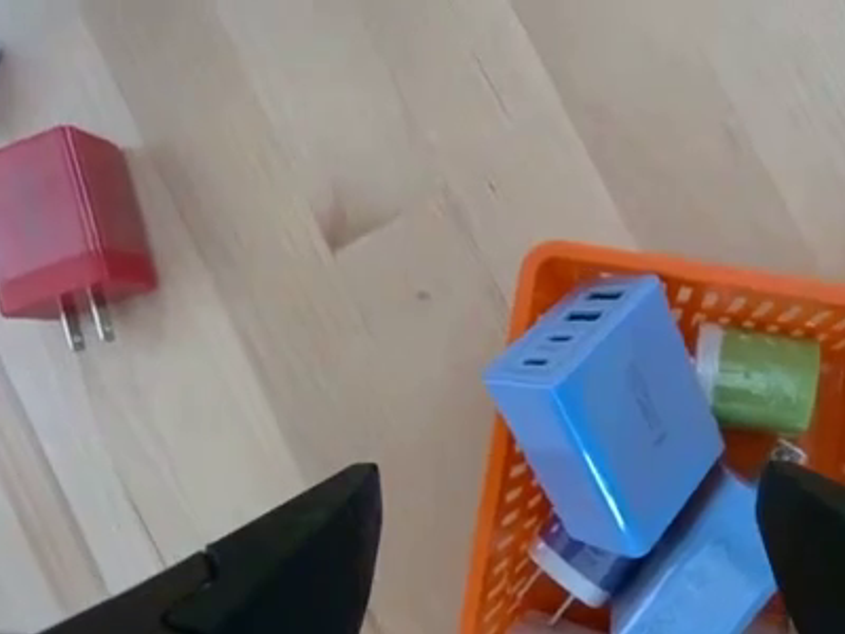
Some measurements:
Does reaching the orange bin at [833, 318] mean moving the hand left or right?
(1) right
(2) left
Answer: (1)
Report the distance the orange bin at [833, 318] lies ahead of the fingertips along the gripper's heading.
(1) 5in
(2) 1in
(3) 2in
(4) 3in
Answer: (4)
